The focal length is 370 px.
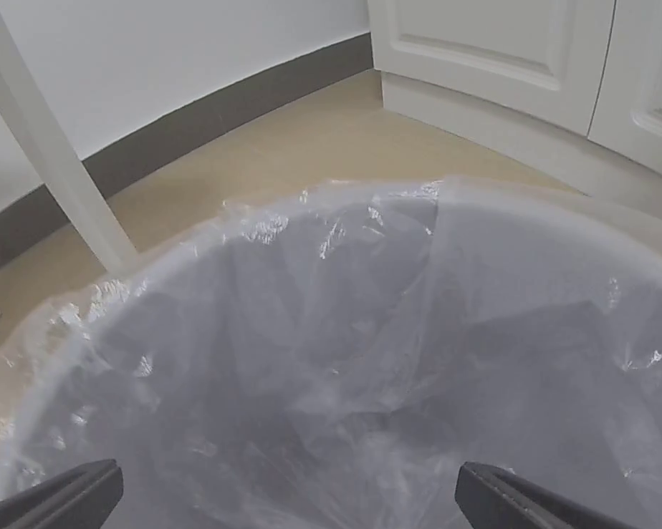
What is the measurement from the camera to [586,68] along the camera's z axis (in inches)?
14.92

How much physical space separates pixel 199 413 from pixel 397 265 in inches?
3.80

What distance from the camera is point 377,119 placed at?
70.1cm

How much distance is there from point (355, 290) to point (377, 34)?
0.630 metres

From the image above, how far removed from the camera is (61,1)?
418mm

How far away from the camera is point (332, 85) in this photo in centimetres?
85.6

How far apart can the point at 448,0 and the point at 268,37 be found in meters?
0.387

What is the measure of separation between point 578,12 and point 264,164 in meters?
0.516

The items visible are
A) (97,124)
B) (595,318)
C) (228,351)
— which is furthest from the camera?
(97,124)

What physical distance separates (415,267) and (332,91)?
80.0 cm

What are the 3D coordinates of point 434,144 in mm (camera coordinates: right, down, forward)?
(178, -204, 615)

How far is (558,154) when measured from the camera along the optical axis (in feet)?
1.606

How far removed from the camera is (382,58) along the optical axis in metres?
0.631

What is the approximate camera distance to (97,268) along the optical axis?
501 millimetres

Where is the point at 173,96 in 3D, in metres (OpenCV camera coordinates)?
(-0.293, -0.324, 0.632)

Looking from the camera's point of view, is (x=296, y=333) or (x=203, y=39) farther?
(x=203, y=39)

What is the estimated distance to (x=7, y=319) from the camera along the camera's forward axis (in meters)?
0.447

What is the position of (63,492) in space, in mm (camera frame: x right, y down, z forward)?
(-58, 50, 60)

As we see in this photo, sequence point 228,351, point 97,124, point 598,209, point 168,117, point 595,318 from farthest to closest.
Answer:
point 168,117, point 97,124, point 598,209, point 228,351, point 595,318

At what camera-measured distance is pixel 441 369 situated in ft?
0.508

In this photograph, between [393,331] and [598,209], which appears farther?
[598,209]

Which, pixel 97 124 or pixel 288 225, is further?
pixel 97 124

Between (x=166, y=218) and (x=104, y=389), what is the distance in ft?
1.676
